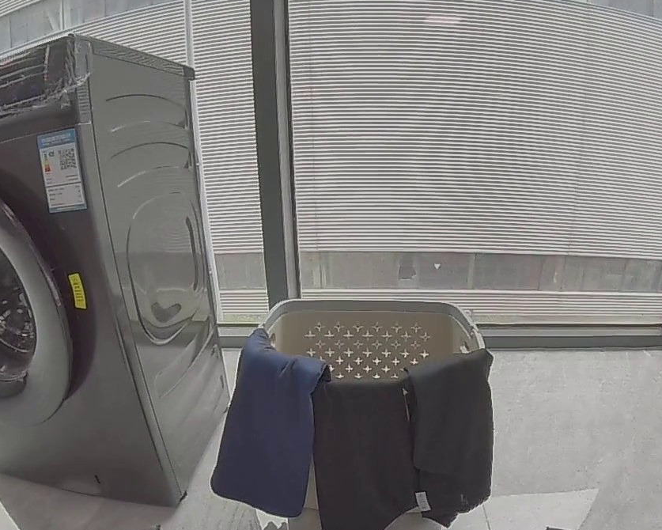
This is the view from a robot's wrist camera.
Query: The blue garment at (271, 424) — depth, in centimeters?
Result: around 59.4cm
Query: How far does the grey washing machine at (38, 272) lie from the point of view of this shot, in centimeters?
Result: around 51.0cm
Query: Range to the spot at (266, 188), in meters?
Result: around 1.140m
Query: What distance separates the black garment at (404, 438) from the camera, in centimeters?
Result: around 58.6cm
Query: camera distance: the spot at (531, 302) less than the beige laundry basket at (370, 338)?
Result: no
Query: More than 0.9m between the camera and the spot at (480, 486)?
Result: no
